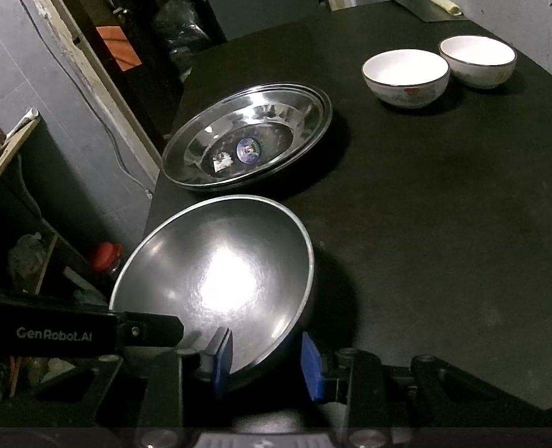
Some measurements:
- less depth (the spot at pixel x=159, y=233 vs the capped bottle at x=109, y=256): The spot at pixel x=159, y=233
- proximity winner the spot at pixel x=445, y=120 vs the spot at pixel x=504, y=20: The spot at pixel x=445, y=120
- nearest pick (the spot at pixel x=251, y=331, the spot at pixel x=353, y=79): The spot at pixel x=251, y=331
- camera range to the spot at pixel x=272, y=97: 36 centimetres
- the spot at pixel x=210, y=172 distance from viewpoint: 32 centimetres
